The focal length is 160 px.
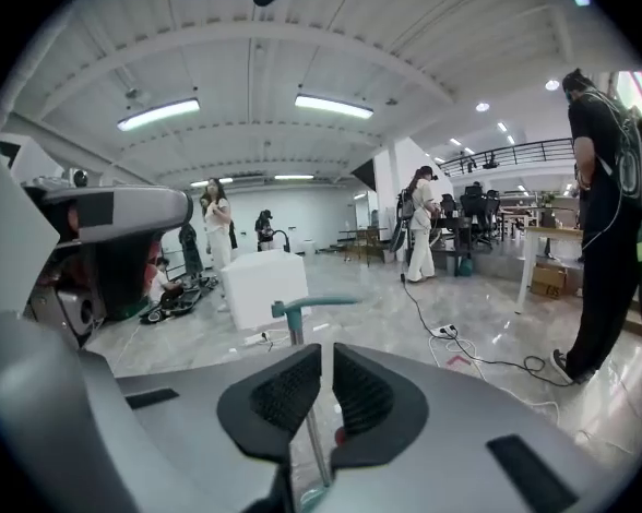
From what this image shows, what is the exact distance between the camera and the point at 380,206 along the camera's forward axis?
4.36 m

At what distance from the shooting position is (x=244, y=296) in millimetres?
1445

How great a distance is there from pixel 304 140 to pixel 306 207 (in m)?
2.79

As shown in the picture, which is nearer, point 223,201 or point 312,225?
point 223,201

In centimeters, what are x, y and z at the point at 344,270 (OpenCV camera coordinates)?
(47.9, 27.9, 333.7)

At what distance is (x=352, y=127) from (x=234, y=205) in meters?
4.43

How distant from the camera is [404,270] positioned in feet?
9.12

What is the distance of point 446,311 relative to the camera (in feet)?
4.07

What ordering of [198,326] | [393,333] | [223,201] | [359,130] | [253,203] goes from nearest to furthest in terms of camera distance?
[393,333] < [198,326] < [223,201] < [359,130] < [253,203]

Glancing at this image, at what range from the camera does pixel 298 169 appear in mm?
4841

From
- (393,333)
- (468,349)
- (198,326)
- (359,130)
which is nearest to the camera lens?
(468,349)

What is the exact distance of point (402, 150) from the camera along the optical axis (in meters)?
3.29

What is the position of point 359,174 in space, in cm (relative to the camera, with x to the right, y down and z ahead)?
(127.1, -274.9, 510.1)

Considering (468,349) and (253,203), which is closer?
(468,349)

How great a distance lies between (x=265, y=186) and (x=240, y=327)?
17.003ft

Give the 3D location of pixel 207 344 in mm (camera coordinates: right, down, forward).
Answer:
(-1018, 779, 1213)

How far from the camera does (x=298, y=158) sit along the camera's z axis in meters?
4.45

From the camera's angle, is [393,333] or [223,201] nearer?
[393,333]

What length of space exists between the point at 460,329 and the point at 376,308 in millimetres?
795

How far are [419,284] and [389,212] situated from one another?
2.84m

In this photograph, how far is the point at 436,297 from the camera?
1565 millimetres

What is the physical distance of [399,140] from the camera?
2.96m

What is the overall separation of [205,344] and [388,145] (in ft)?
15.54
